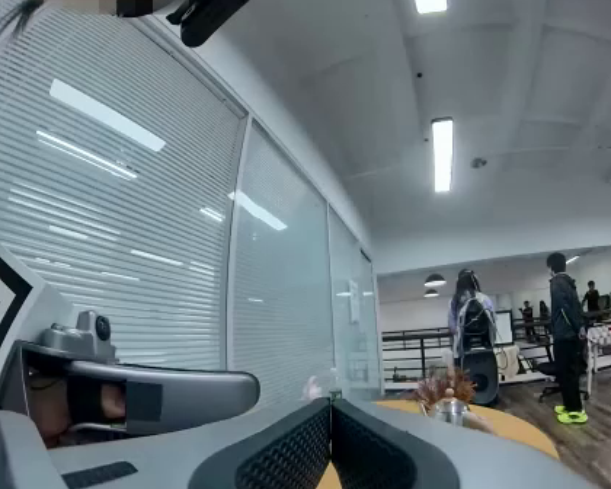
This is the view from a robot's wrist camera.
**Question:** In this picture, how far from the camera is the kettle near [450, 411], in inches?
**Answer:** About 14.2 in.

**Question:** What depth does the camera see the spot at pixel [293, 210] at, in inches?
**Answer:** About 60.3 in.

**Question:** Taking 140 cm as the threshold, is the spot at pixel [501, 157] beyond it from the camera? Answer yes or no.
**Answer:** Yes.

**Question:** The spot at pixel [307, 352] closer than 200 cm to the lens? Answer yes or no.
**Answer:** Yes.

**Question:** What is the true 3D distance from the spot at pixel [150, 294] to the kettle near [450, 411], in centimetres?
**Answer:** About 91.4 cm.

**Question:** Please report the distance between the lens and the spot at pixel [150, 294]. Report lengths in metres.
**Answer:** About 0.618 m.

